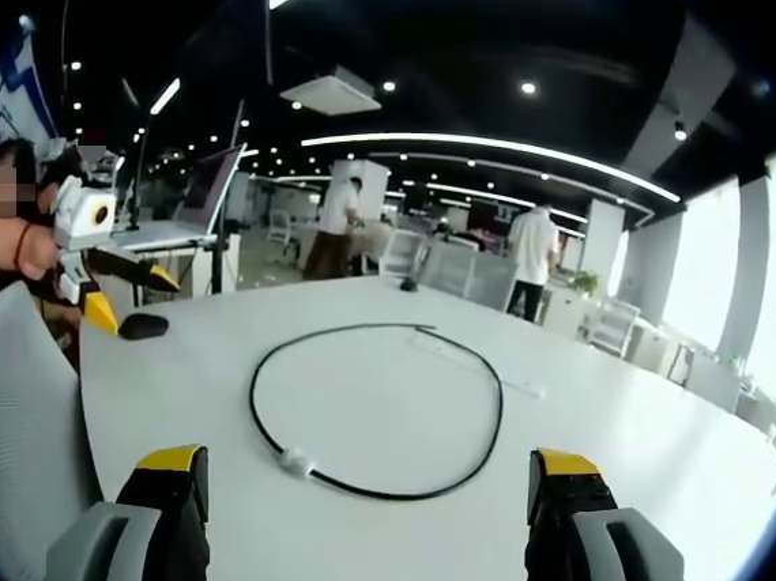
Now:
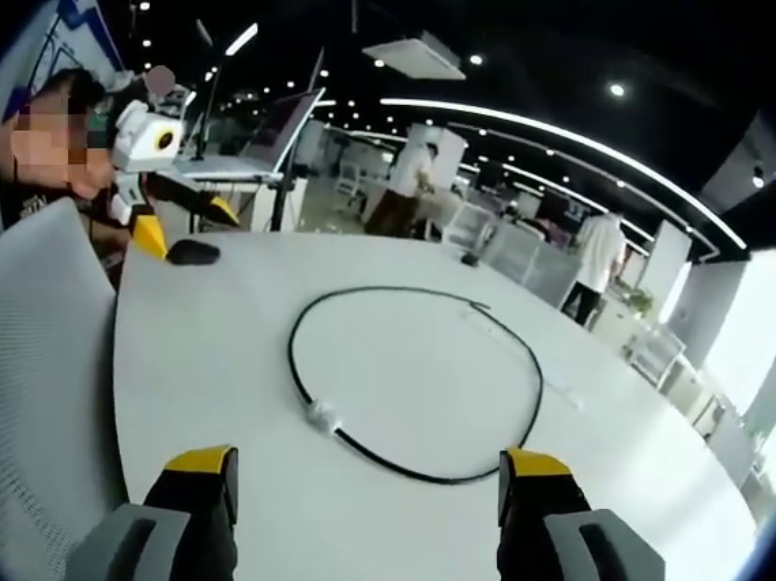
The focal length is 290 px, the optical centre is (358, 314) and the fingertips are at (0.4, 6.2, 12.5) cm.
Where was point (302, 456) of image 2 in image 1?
[281, 501]
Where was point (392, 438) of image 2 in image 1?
[364, 468]
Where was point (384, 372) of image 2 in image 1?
[344, 409]
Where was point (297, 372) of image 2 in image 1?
[263, 425]
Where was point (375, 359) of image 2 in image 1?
[333, 400]
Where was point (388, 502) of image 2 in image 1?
[374, 527]
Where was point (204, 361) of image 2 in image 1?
[174, 430]
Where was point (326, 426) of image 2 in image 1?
[301, 470]
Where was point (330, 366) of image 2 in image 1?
[293, 414]
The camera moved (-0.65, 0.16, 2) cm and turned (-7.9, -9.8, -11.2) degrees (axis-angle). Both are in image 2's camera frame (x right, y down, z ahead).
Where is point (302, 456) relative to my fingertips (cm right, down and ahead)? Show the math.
In image 1: (281, 501)
Lens distortion: too large to triangulate
Depth by eye ≈ 21.9 cm
Right of the camera ≈ -4.7 cm
Down from the camera ≈ 11.9 cm
From the fingertips = (right, down, depth) − fingertips = (-4.7, 11.9, 21.9) − (0.4, 6.2, 12.5) = (-5.1, 5.7, 9.4) cm
Between the fingers? no
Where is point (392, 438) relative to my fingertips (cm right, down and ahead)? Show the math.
In image 1: (364, 468)
Lens distortion: too large to triangulate
Depth by eye ≈ 26.1 cm
Right of the camera ≈ 3.3 cm
Down from the camera ≈ 12.1 cm
From the fingertips = (right, down, depth) − fingertips = (3.3, 12.1, 26.1) − (0.4, 6.2, 12.5) = (2.9, 5.9, 13.6) cm
Between the fingers? no
